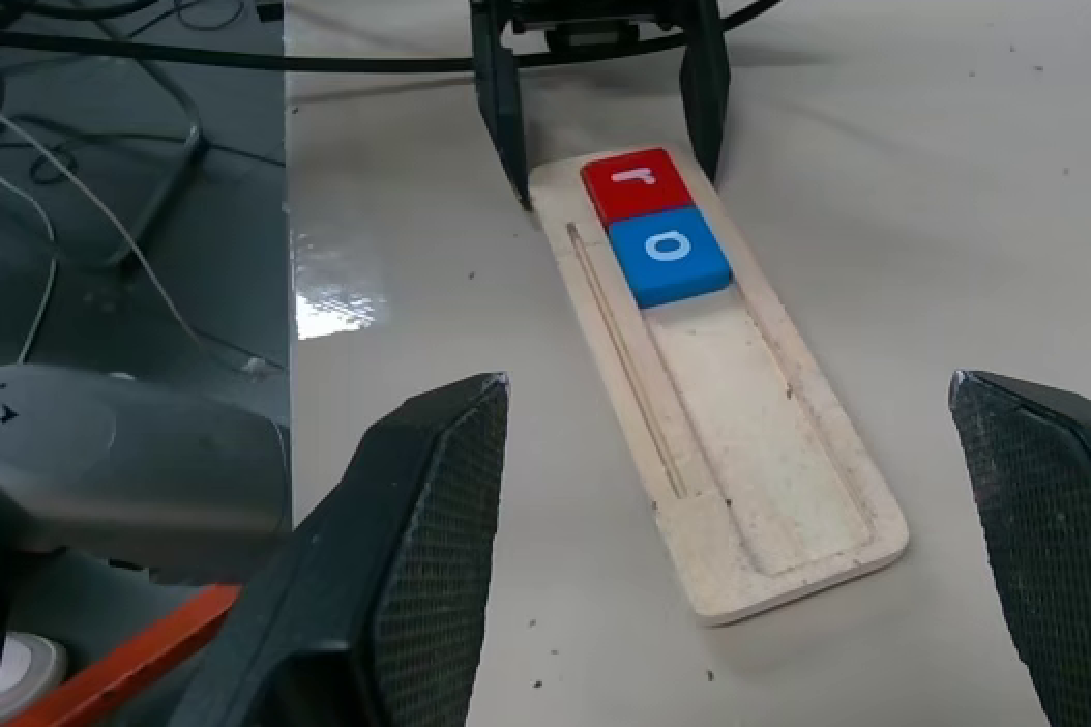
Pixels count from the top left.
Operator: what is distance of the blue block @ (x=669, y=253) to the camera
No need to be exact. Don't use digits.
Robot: twenty-six centimetres
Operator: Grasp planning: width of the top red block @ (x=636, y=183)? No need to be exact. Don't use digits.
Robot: three centimetres
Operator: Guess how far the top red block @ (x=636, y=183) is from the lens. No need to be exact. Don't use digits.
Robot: twenty-eight centimetres
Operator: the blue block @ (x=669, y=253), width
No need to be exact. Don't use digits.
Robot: three centimetres
